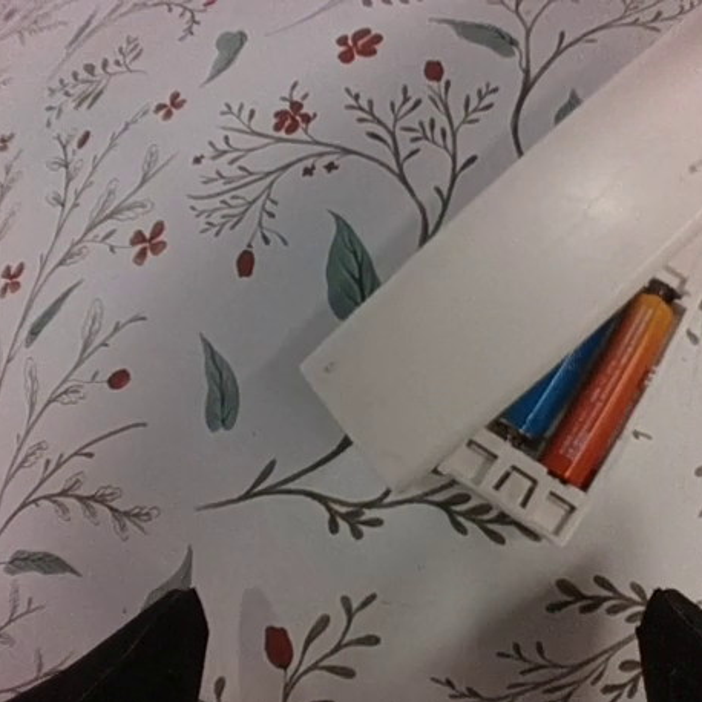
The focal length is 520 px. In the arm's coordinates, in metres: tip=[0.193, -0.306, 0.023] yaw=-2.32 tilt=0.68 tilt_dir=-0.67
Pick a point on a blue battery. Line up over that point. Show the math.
Blue battery: pixel (534, 414)
Spot straight below the gripper: (429, 608)
Error right in the image: about 0.021 m
Error up in the image: about 0.042 m
Image right, in the arm's axes = (cos(yaw), sin(yaw)) = (cos(-2.32), sin(-2.32)) = (-0.681, -0.732)
Image up, in the arm's axes = (-sin(yaw), cos(yaw)) = (0.732, -0.681)
Move = error right * image right + error up * image up = 0.021 * (-0.681, -0.732) + 0.042 * (0.732, -0.681) = (0.016, -0.044) m
New position = tip + move = (0.193, -0.306) + (0.016, -0.044) = (0.209, -0.350) m
Length of the move = sqrt(0.016^2 + (-0.044)^2) = 0.047 m
Already lined up (within 0.02 m)? 0.047 >= 0.02, so no
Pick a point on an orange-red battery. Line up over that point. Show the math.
Orange-red battery: pixel (595, 420)
Spot straight below the gripper: (429, 608)
Error right in the image: about 0.033 m
Error up in the image: about 0.041 m
Image right, in the arm's axes = (cos(yaw), sin(yaw)) = (cos(-2.32), sin(-2.32)) = (-0.681, -0.732)
Image up, in the arm's axes = (-sin(yaw), cos(yaw)) = (0.732, -0.681)
Move = error right * image right + error up * image up = 0.033 * (-0.681, -0.732) + 0.041 * (0.732, -0.681) = (0.008, -0.052) m
New position = tip + move = (0.193, -0.306) + (0.008, -0.052) = (0.201, -0.358) m
Length of the move = sqrt(0.008^2 + (-0.052)^2) = 0.053 m
Already lined up (within 0.02 m)? 0.053 >= 0.02, so no
